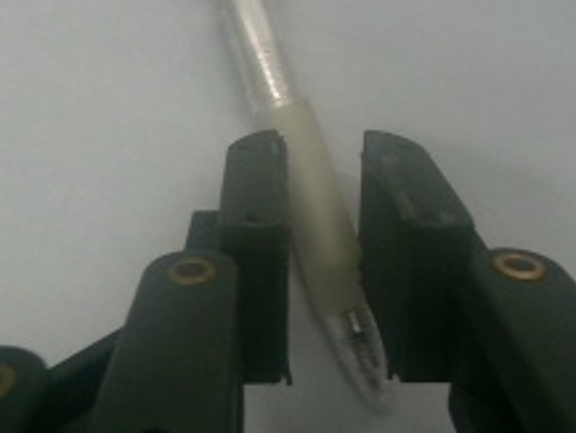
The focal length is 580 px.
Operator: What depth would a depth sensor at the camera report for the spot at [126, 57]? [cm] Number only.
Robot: 12.0
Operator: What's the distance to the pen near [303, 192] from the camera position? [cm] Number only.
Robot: 10.0
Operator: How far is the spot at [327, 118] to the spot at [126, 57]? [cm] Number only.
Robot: 4.5
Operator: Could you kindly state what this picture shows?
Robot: The picture shows a dark gripper with its jaws open around a pen that has a transparent barrel and a pale grip, set against a plain light grey surface.
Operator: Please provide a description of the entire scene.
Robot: A pen with a clear barrel and a pale, cream-coloured grip lies on a plain, light grey surface. The two dark jaws of a gripper are positioned on either side of the pen, with brass-coloured rings visible at their joints.
